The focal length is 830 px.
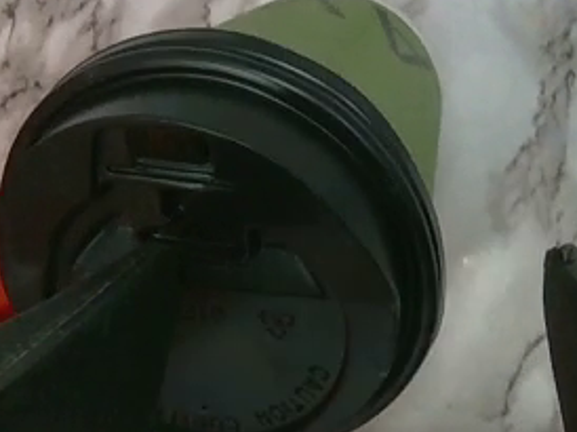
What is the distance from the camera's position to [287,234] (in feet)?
0.444

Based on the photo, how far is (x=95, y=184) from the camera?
0.463 feet

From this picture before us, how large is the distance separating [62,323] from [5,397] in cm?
1.9

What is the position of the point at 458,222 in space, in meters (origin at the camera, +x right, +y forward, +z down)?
(0.054, 0.259, 0.002)

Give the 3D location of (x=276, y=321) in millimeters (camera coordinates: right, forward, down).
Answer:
(-2, 145, 18)

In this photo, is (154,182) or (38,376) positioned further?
(154,182)

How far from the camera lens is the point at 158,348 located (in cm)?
14.5

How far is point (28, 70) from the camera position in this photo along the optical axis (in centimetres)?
31.0

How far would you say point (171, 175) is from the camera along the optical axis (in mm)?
135

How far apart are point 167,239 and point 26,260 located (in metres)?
0.029

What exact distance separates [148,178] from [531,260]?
6.04 inches

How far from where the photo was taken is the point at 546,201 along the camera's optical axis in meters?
0.248

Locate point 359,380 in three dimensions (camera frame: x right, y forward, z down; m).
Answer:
(0.013, 0.146, 0.028)

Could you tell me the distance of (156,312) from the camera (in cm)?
14.3

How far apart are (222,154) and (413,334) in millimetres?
45

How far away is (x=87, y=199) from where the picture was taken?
0.143 meters

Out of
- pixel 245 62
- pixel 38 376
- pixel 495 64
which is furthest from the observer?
pixel 495 64

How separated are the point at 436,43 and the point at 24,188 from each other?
0.148 metres

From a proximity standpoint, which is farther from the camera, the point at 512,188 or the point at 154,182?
the point at 512,188

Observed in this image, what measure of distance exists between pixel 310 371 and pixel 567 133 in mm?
134

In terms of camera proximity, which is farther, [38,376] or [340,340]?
[340,340]

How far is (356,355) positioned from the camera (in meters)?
0.143

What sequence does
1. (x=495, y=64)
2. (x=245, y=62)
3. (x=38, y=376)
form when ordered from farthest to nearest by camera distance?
1. (x=495, y=64)
2. (x=245, y=62)
3. (x=38, y=376)
